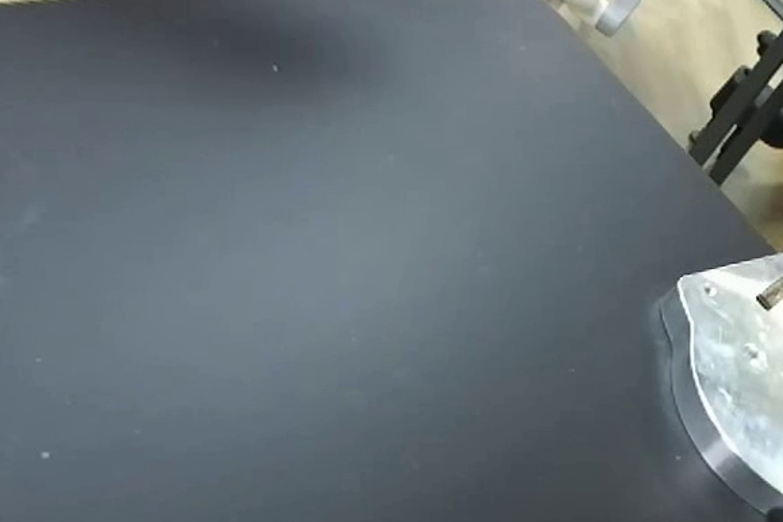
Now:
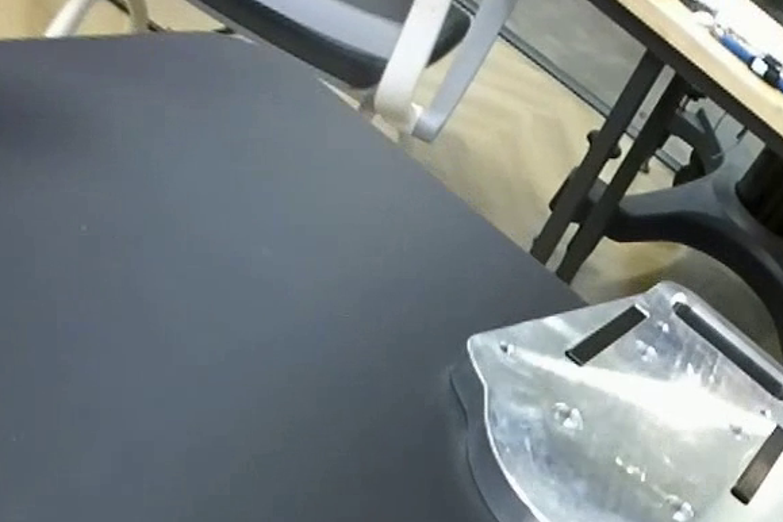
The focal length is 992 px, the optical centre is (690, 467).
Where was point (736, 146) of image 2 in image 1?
out of view
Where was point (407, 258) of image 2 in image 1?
[629, 196]
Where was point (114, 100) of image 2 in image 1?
[408, 37]
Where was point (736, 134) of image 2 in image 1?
out of view
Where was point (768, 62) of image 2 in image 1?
out of view
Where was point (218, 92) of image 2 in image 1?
[484, 28]
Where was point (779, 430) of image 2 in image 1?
out of view
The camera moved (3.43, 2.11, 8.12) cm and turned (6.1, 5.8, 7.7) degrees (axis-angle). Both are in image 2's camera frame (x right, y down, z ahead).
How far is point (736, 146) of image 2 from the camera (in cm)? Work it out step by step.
Same point in image 1: out of view, so can't triangulate
Depth by eye: about 261.1 cm
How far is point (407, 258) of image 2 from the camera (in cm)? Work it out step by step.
Same point in image 1: (629, 196)
Lens distortion: small
Without the rotation = (629, 196) rotated by (-6.1, -5.8, -7.7) degrees = (501, 321)
Parallax in x = 501 - 407 = 94 px
Pixels from centre = 501 - 690 = -189 px
Depth = (focal length * move right - pixels from centre * move ahead) / parallax = (992 * 3.43 - (-189) * 8.12) / 94 = (3402.56 - (-1534.68)) / 94 = 4937.24 / 94 = 52.5 cm
